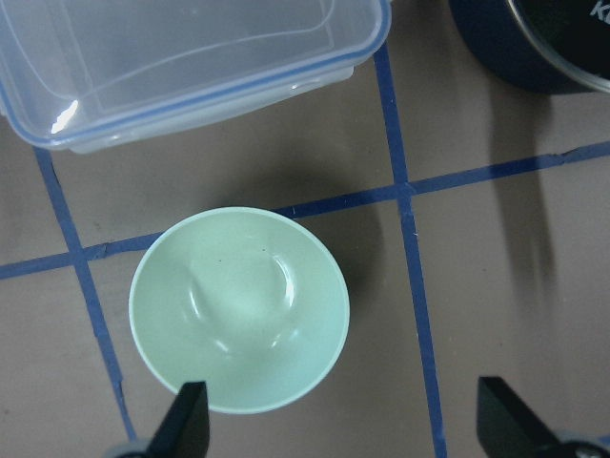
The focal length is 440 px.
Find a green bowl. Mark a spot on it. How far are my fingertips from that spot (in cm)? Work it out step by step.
Where the fingertips would meet: pixel (339, 388), depth ≈ 16.0 cm
Green bowl: pixel (238, 311), depth ≈ 32.9 cm
Ahead = object depth − fingertip depth = 32.9 − 16.0 = 16.9 cm
Right of the fingertips ≈ -6.2 cm
Down from the fingertips ≈ 0.3 cm
Straight-line distance = √(ahead² + right² + down²) = √(16.9² + (-6.2)² + 0.3²) = 18.0 cm
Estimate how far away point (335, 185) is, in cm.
31.2
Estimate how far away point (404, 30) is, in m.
0.290
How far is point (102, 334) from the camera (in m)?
0.333
